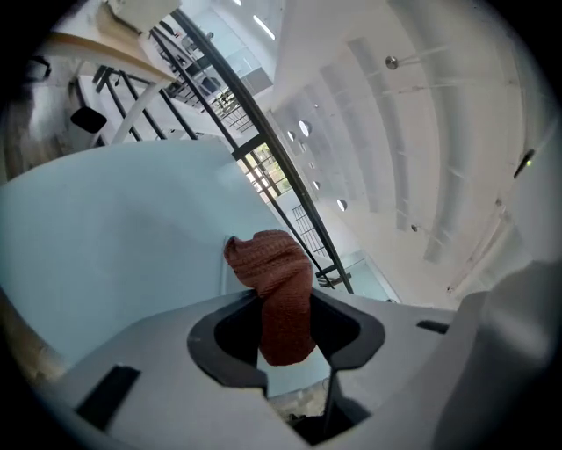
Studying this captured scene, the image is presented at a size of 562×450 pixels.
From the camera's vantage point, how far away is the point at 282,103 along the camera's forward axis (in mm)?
4416

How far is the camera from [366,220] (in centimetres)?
480.4

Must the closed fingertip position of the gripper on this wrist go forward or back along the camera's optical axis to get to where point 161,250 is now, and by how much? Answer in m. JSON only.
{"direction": "forward", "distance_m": 0.029}

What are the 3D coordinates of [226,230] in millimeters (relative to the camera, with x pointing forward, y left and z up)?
(305, 134, -17)

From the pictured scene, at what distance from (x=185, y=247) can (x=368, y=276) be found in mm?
6152

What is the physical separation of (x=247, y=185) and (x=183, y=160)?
1.313 ft

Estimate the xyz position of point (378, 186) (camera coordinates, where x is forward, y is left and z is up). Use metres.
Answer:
(3.739, -3.200, 1.217)

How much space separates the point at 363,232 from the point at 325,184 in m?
3.226

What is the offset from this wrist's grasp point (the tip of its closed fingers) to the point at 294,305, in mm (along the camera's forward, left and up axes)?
(-25, -1, -5)

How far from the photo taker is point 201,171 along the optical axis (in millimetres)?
315

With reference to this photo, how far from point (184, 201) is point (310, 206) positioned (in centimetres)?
83.8

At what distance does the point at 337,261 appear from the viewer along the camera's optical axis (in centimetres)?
131.1

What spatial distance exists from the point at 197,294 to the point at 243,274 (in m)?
0.125

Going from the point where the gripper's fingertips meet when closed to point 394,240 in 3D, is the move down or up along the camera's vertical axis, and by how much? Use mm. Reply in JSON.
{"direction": "down", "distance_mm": 519}

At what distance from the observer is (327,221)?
20.001ft

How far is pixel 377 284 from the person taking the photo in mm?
4269

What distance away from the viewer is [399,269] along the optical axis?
10.289 feet

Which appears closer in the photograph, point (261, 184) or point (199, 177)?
point (199, 177)

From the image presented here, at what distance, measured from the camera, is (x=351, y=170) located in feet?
14.919

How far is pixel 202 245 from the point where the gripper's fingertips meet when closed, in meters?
0.183

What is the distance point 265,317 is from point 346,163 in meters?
5.643

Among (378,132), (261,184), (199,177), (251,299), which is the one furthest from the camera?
(378,132)

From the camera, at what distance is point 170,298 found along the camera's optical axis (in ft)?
0.394

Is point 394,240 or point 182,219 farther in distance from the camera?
point 394,240

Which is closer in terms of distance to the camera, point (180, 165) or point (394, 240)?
point (180, 165)

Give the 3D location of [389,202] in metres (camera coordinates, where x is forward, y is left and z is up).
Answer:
(3.653, -3.538, 0.692)

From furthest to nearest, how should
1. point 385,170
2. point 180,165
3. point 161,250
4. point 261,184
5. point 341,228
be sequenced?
point 341,228, point 385,170, point 261,184, point 180,165, point 161,250
